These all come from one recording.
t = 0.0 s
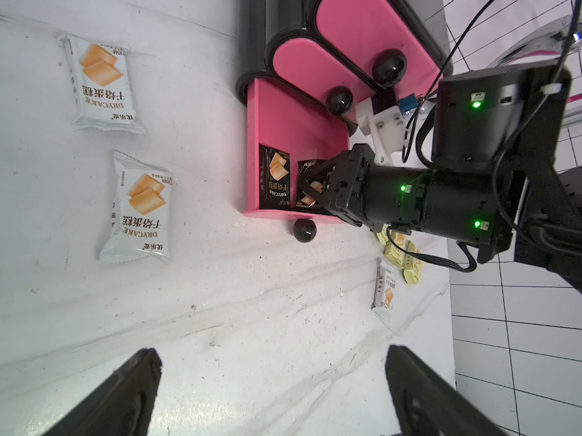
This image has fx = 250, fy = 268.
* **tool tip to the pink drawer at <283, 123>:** 10 inches
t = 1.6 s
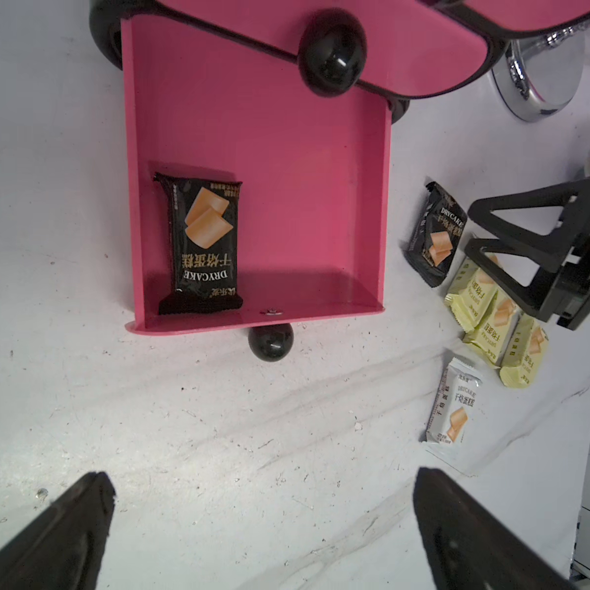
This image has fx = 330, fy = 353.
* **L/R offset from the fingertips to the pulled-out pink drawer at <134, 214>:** left: 2 inches
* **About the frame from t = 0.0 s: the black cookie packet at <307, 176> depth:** 11 inches
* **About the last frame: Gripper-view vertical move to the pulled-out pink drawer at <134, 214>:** up
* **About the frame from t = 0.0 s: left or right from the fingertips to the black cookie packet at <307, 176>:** right
